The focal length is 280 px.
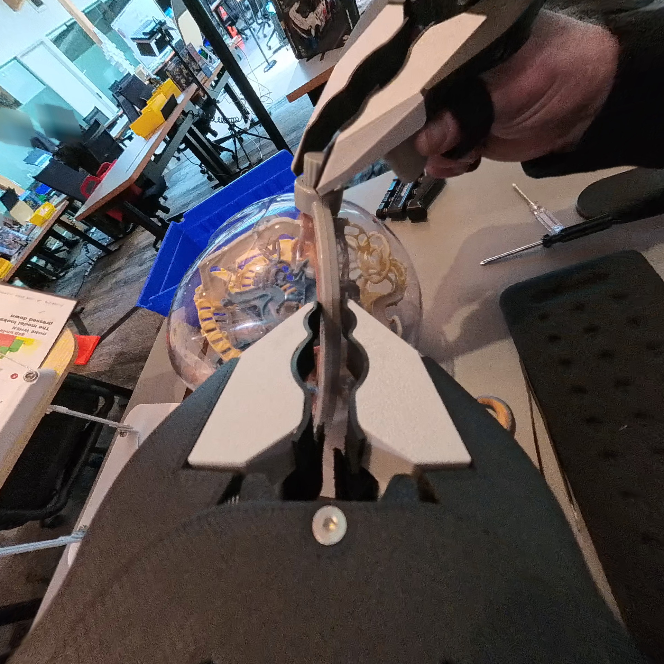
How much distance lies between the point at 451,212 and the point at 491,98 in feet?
0.728

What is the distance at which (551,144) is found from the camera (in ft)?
0.607

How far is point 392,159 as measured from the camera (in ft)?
0.528

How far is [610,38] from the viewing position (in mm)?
150

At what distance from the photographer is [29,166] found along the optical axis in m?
4.837

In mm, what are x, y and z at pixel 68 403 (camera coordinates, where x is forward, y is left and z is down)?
(1120, 1057, 287)

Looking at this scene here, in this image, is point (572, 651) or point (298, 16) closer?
point (572, 651)

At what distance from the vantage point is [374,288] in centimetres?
16.4

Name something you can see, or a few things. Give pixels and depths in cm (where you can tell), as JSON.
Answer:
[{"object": "blue bin", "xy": [208, 213], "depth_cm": 53.7}, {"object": "screwdriver", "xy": [560, 237], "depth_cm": 26.4}, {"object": "clear globe", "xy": [258, 287]}, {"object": "knob", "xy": [310, 166], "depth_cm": 15.1}, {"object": "grey ring", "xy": [328, 251]}, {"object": "table", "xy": [467, 233], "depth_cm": 33.1}]

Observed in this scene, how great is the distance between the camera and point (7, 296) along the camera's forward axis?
1.104 ft

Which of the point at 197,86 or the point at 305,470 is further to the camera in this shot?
the point at 197,86

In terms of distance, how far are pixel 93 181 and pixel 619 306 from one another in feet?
10.417

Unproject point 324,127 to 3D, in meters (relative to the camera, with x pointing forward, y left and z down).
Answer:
(0.161, 0.004, -0.118)

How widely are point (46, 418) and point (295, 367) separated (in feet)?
4.875

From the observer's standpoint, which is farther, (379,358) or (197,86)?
(197,86)

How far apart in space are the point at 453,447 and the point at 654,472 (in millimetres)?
196

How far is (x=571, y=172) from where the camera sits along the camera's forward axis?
205 mm

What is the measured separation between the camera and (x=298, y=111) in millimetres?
2944
